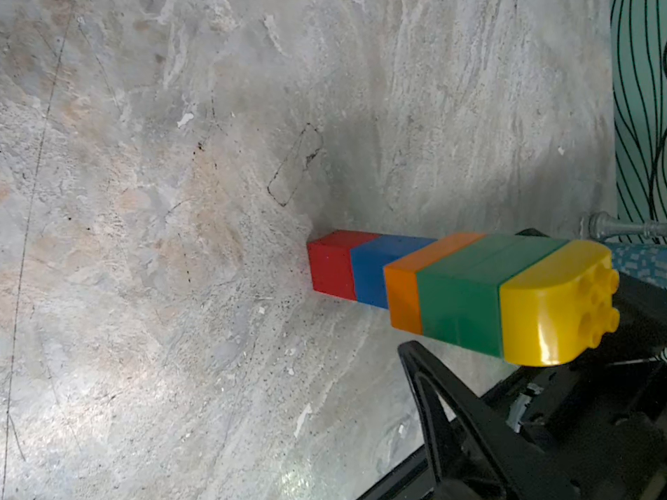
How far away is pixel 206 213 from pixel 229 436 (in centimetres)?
13.3

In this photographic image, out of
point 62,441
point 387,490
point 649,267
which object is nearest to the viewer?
point 62,441

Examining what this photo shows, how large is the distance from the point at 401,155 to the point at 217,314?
188mm

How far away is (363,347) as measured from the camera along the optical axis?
373 mm

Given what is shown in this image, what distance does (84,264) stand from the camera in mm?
219

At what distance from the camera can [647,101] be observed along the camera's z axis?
2.215 ft

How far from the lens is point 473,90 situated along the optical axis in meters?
0.438

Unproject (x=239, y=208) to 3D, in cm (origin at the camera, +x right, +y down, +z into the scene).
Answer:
(-5.8, -2.4, 28.3)

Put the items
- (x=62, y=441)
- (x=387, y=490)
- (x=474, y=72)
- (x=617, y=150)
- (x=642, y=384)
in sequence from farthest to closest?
(x=617, y=150), (x=474, y=72), (x=387, y=490), (x=642, y=384), (x=62, y=441)

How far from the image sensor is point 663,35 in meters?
0.645

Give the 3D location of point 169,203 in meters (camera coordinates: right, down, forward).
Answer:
(-0.091, -0.024, 0.250)

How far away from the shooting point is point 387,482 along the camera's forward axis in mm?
404

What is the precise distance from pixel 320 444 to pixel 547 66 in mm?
403

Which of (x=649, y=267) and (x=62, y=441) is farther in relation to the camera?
(x=649, y=267)

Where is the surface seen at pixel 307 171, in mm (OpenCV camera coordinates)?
(-19, -49, 318)

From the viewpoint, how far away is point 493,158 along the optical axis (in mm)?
469

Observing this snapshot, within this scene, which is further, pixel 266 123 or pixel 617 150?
pixel 617 150

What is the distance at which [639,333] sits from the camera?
0.886 feet

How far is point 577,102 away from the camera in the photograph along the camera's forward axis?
22.58 inches

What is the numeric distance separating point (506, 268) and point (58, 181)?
211 mm

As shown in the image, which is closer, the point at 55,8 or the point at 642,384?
the point at 55,8

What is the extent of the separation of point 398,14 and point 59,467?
0.355m

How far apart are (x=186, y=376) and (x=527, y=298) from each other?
0.177 metres
